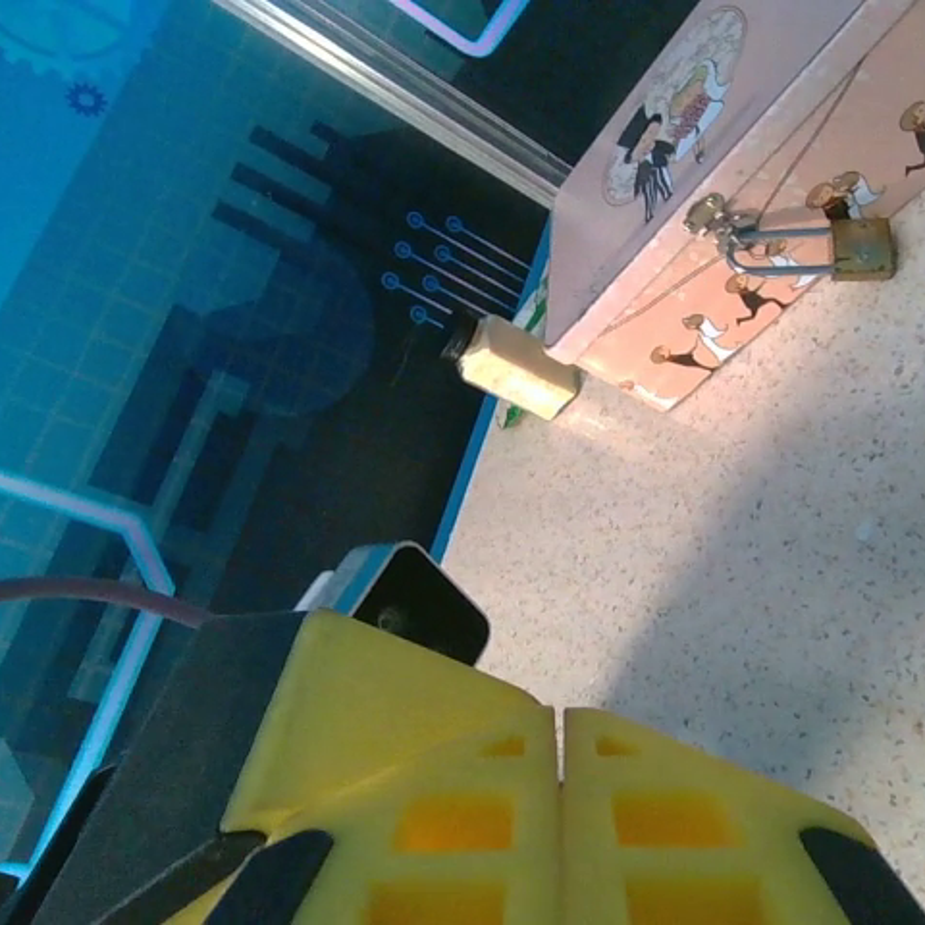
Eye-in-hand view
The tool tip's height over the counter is 18.0 centimeters.
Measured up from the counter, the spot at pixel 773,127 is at 8.0 centimeters.
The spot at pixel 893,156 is 2.6 centimeters above the counter.
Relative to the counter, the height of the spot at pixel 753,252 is 4.2 centimeters.
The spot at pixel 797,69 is 8.7 centimeters above the counter.
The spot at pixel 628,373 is 4.1 centimeters above the counter.
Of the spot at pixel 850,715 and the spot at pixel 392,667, the spot at pixel 392,667 is higher.
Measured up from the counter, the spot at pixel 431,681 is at 19.2 centimeters.
